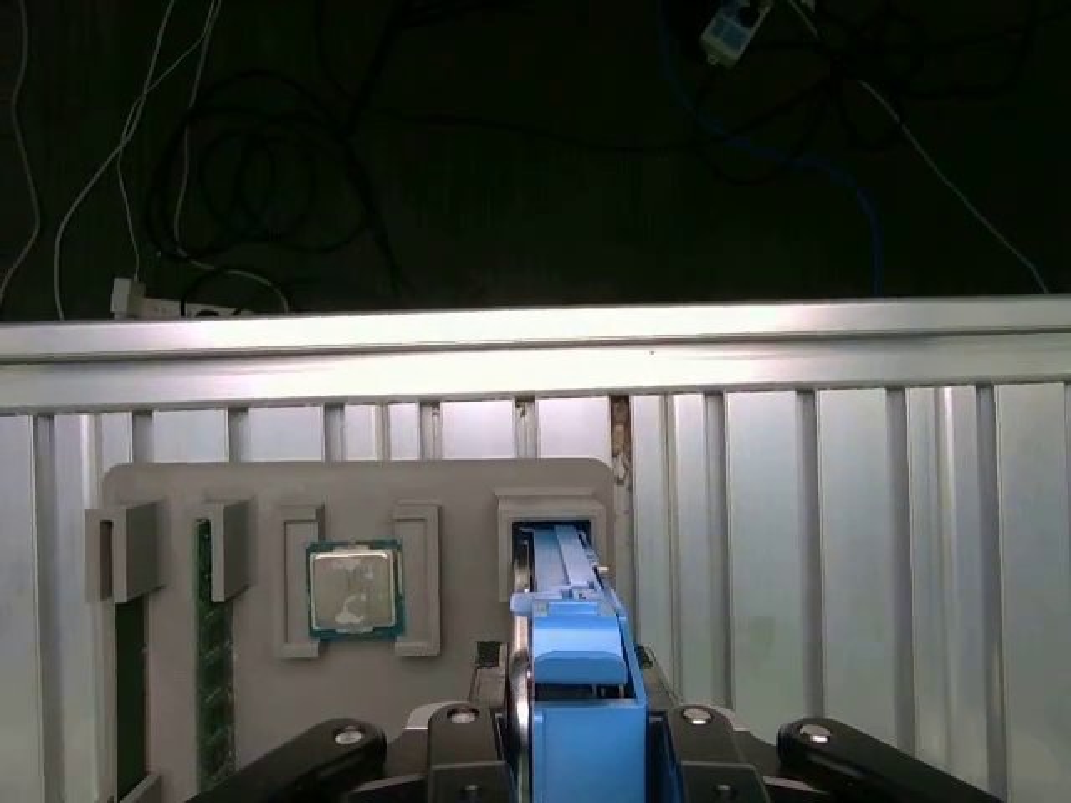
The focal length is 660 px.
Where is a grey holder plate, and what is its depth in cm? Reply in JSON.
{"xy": [452, 489], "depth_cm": 27.0}
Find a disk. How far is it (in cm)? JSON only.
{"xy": [578, 668], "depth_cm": 12.2}
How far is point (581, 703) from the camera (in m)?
0.117
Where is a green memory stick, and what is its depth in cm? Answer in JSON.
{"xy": [210, 668], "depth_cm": 24.8}
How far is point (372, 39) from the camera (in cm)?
109.8
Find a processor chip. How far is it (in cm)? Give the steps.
Pixel: (352, 589)
Endpoints: (306, 591), (402, 588)
Size in pixels = sqrt((402 - 306)**2 + (591 - 588)**2) = 96 px
True size ~ 3.7 cm
Depth = focal length * true size / size in pixels = 660 * 3.7 / 96 = 25.4 cm
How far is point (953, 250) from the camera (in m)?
1.139
